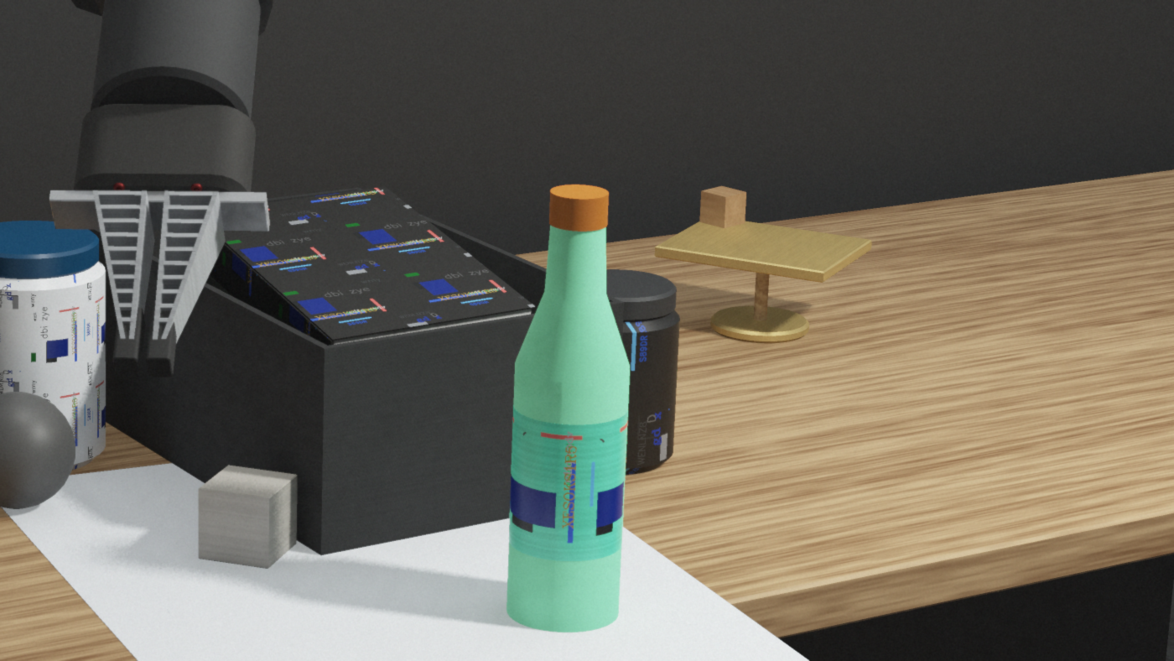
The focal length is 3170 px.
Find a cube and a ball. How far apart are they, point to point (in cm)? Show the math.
Cube: at (247, 517), depth ≈ 173.2 cm
Ball: at (33, 450), depth ≈ 177.8 cm
Difference across the image ≈ 13.0 cm
Depth difference = 177.8 - 173.2 = 4.6 cm
Straight-line distance = sqrt(difference across the image^2 + depth difference^2) = sqrt(13.0^2 + 4.6^2) = 13.8 cm
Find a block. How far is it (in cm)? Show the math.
Position in the image: (723, 206)
Edges: (700, 205), (744, 208)
Size in the image = sqrt((744 - 700)^2 + (208 - 205)^2) = 44 px
Real size ≈ 3.1 cm
Distance from the camera = focal length * real size / size in the image = 3170 * 3.1 / 44 = 223.3 cm
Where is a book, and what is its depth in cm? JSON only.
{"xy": [360, 270], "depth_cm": 186.4}
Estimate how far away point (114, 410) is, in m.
1.955
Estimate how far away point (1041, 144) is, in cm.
273.5
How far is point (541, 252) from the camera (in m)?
2.394
